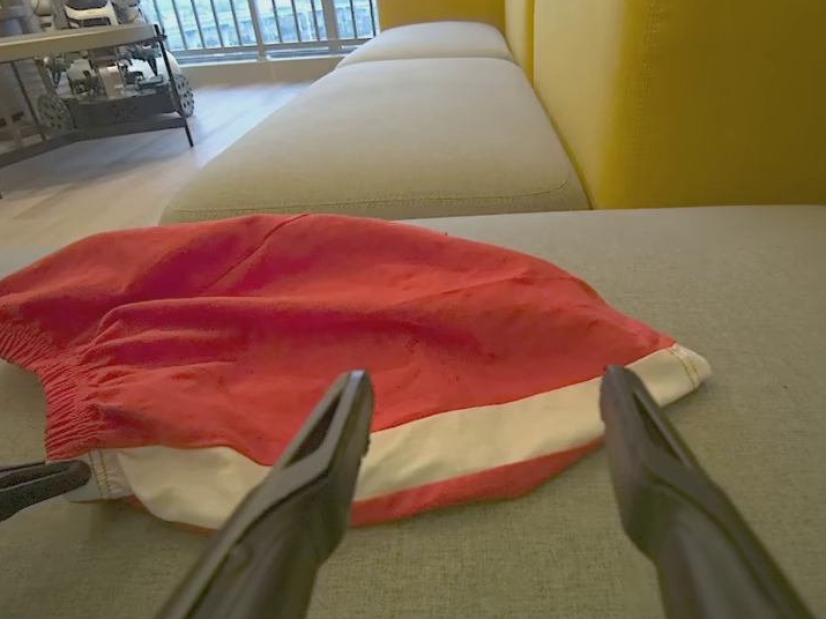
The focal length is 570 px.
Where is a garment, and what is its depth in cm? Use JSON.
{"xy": [314, 326], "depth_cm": 29.3}
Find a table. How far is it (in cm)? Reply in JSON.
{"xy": [45, 44], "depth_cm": 186.3}
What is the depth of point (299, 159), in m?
0.77
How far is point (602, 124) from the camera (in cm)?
70.0
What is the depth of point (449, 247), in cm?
31.3
